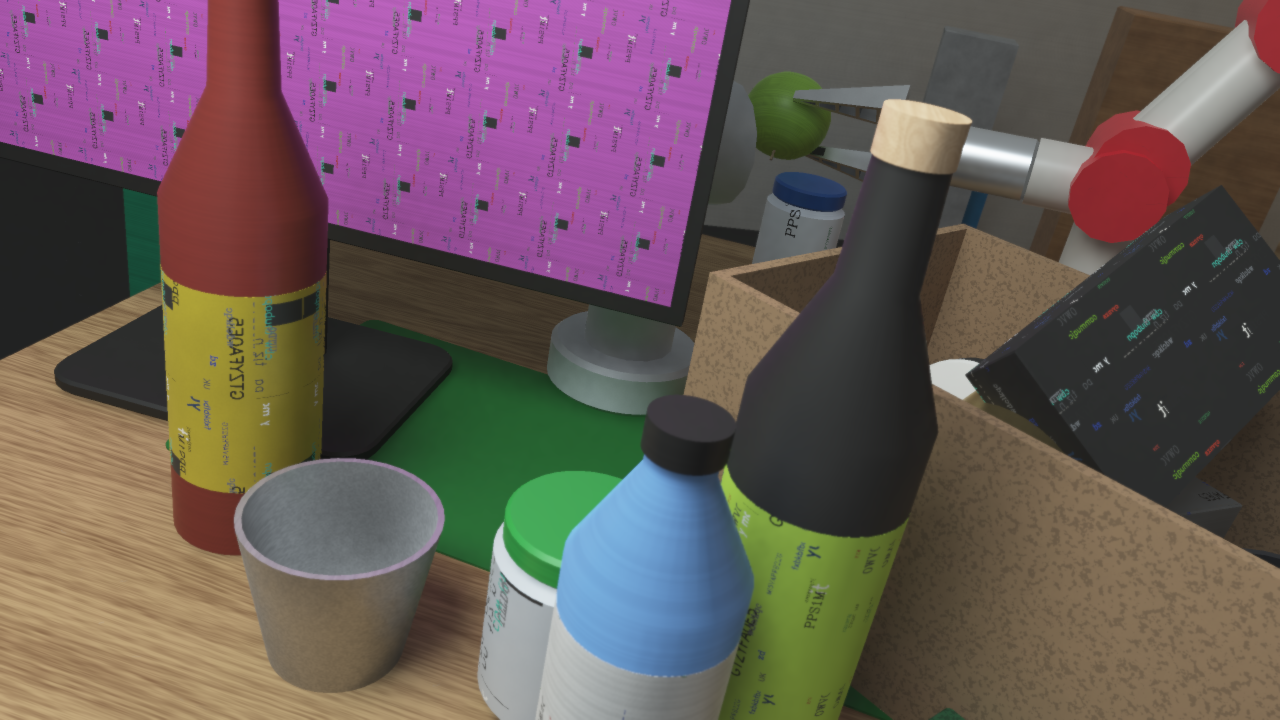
Which has more distance from the camera: the monitor at (407, 154) or the cup at (337, 538)? Reply in plain English. the monitor
Looking at this photo, would you say the box at (1152, 351) is nearer to the camera than the bottle at (840, 434)? no
Determine whether the surface at (1214, 680) is located at a distance greater than 6 inches from the camera. yes
Need the closer of the surface at (1253, 543) and the surface at (226, 481) to the camera. Reply in plain English. The surface at (226, 481), by the look of it.
